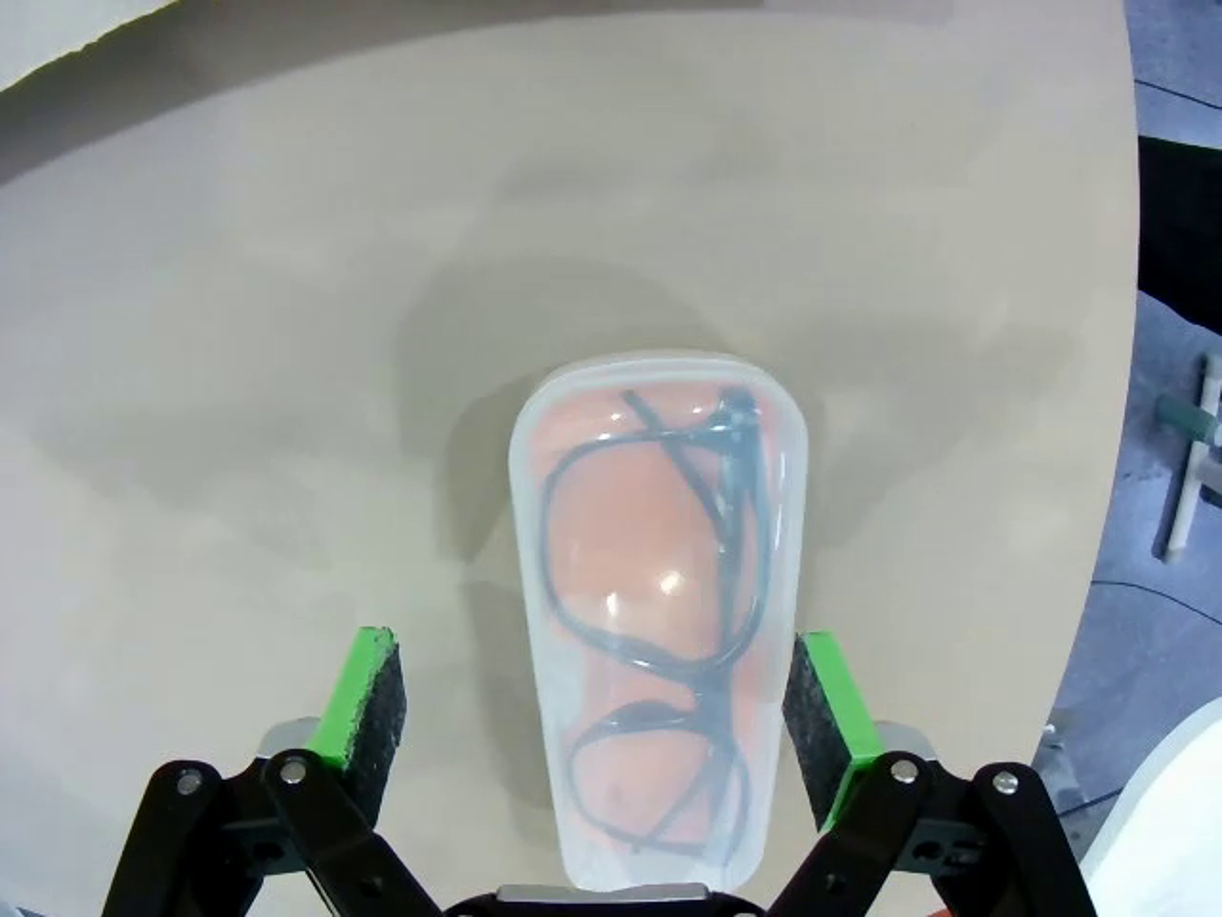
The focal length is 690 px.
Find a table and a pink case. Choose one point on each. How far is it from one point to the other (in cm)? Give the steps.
Table: at (251, 383), depth ≈ 14.7 cm
Pink case: at (659, 575), depth ≈ 16.5 cm
Offset across the image ≈ 10.7 cm
Depth offset = 16.5 - 14.7 = 1.8 cm
Total distance = √(offset across the image² + depth offset²) = √(10.7² + 1.8²) = 10.9 cm
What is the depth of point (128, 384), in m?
0.144
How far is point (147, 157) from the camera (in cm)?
12.4
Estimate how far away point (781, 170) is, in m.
0.136
